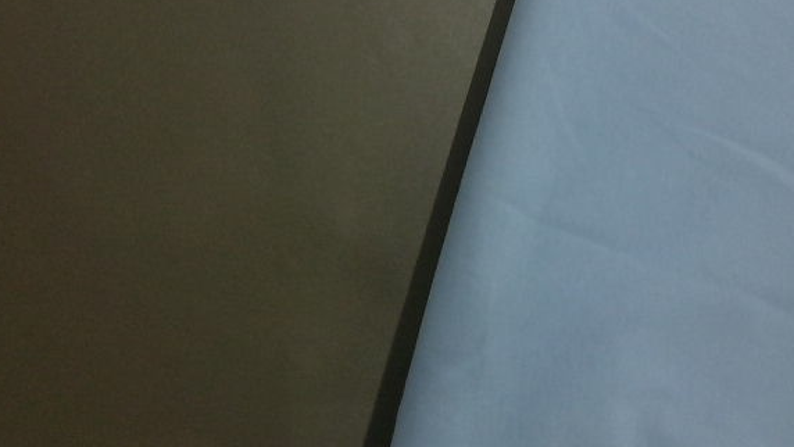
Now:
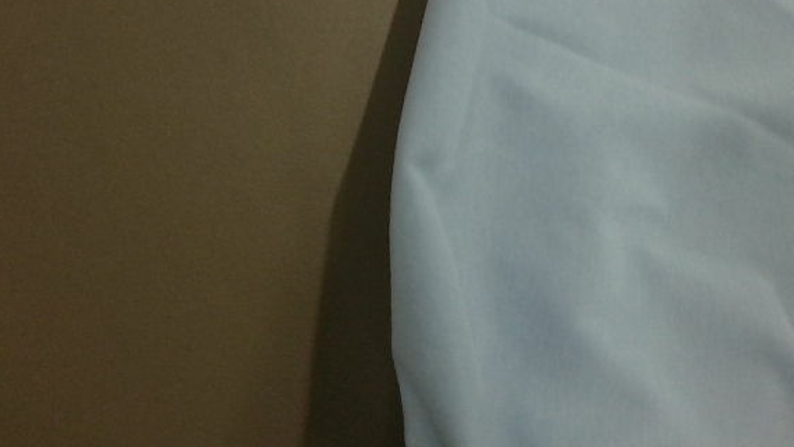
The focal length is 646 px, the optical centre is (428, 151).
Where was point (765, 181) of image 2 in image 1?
[768, 353]
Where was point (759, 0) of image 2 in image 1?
[764, 179]
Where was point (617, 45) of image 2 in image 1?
[632, 234]
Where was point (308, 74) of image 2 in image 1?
[352, 284]
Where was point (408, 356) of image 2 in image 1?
out of view
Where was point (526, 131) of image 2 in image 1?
[548, 323]
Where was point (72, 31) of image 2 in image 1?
[145, 262]
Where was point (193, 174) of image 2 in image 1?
[246, 389]
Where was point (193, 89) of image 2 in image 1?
[249, 308]
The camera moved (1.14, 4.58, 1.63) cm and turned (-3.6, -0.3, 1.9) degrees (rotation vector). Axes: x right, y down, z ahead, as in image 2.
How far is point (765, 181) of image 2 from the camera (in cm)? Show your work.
Same point in image 1: (768, 353)
Lens distortion: small
With the camera's turn undone = (768, 353) rotated by (3.6, 0.3, -1.9) degrees = (772, 299)
Parallax in y = 299 - 181 = 118 px
Pixels from centre = 299 - 151 = 148 px
Depth = (focal length * move down - pixels from centre * move ahead) / parallax = (646 * 4.58 - 148 * 1.63) / 118 = (2958.68 - 241.24) / 118 = 2717.44 / 118 = 23.0 cm
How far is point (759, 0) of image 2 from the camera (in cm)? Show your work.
Same point in image 1: (764, 179)
Lens distortion: small
With the camera's turn undone = (764, 179) rotated by (3.6, 0.3, -1.9) degrees = (768, 127)
Parallax in y = 127 - 0 = 127 px
Pixels from centre = 127 - 151 = -24 px
Depth = (focal length * move down - pixels from centre * move ahead) / parallax = (646 * 4.58 - (-24) * 1.63) / 127 = (2958.68 - (-39.12)) / 127 = 2997.8 / 127 = 23.6 cm
